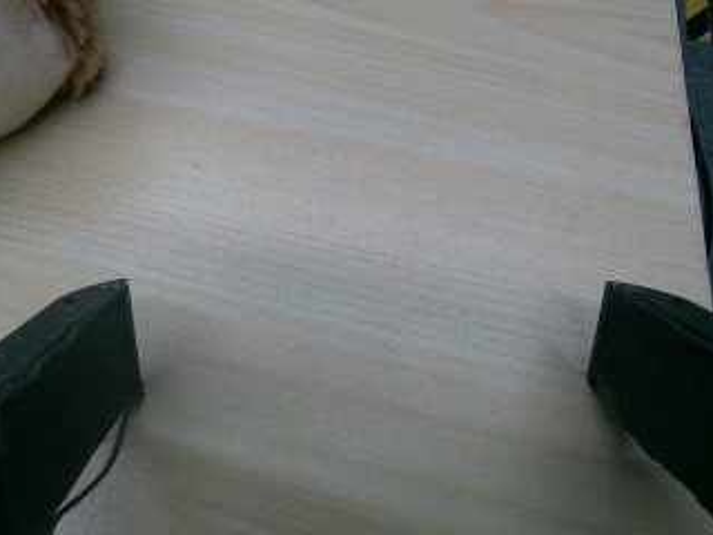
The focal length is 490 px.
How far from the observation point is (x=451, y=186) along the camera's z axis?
12.9 cm

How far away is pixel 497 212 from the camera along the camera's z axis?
126 millimetres

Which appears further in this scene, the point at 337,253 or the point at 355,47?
the point at 355,47

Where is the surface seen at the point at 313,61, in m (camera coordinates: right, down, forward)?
(-0.013, -0.063, 0.147)

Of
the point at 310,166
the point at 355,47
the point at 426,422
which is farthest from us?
the point at 355,47

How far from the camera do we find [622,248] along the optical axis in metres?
0.124

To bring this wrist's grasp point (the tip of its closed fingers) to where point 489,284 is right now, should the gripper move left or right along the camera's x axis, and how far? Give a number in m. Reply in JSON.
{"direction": "right", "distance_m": 0.031}

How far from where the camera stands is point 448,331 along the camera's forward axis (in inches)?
4.40

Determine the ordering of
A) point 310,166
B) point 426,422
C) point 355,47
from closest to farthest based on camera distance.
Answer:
1. point 426,422
2. point 310,166
3. point 355,47

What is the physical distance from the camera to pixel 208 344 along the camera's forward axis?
10.5cm

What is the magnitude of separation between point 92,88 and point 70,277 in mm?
61

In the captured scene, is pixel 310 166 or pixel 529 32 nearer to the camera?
pixel 310 166

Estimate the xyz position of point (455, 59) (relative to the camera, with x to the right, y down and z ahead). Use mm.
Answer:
(30, -63, 149)

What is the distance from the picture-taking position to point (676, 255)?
0.124 metres

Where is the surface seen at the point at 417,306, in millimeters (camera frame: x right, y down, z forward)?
(14, 9, 114)

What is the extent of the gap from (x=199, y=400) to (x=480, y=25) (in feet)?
0.450

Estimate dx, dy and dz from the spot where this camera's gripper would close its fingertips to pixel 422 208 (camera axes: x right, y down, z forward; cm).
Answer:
(1.6, -2.2, 1.3)

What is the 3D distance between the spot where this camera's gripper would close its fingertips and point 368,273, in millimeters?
7

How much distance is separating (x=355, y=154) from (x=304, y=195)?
0.062 ft

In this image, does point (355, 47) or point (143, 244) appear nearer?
point (143, 244)

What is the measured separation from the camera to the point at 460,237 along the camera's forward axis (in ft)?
0.403

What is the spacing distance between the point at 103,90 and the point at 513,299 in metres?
0.127

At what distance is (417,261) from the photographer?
119mm

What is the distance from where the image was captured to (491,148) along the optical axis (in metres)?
0.135

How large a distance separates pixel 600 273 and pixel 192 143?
0.110 m

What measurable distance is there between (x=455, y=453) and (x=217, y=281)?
0.213 ft

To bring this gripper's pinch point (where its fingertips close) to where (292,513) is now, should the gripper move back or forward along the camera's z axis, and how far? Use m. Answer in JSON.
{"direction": "back", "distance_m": 0.020}
